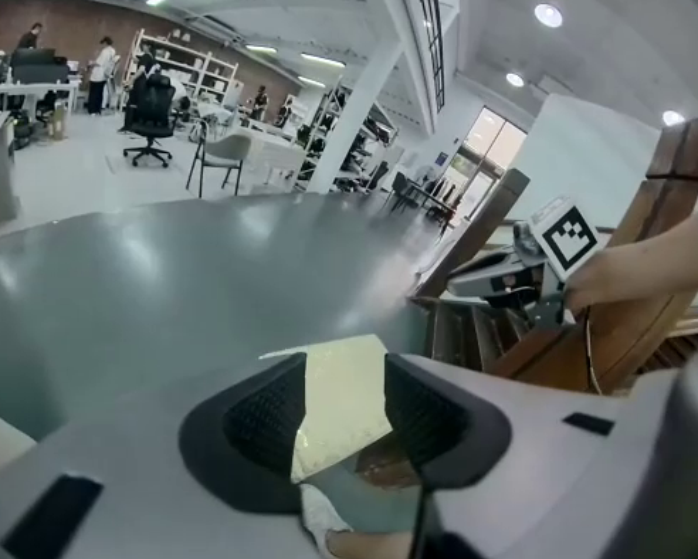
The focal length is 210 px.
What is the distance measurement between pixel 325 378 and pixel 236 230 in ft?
4.162

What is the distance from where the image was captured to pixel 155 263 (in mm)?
821

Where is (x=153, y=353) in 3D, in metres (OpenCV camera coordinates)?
(-0.665, 0.277, 0.578)

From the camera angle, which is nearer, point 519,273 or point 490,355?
point 519,273

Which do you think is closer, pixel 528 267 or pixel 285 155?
pixel 528 267

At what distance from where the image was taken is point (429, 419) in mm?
82

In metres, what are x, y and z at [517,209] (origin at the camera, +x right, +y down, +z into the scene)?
(1.220, -0.476, 1.270)

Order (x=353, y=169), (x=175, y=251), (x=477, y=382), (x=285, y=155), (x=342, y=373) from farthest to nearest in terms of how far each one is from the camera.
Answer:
(x=353, y=169) > (x=285, y=155) > (x=175, y=251) > (x=342, y=373) > (x=477, y=382)

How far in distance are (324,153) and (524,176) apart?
2.316 metres

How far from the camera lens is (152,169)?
5.408ft

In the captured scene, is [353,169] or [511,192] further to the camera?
[353,169]

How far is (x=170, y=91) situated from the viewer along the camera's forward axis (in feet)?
4.969

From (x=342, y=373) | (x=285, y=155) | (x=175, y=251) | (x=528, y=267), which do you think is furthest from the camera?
(x=285, y=155)

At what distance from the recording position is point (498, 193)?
1263mm

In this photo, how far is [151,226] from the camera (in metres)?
0.946

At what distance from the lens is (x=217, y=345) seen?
29.50 inches

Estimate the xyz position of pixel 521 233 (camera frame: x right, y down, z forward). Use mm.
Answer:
(230, -56, 237)

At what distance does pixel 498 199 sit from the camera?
127.6 centimetres

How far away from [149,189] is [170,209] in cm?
80.7

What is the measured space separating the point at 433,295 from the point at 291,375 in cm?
179.8

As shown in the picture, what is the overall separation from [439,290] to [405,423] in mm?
1763

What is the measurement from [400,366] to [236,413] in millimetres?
76

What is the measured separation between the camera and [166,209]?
111.6 centimetres
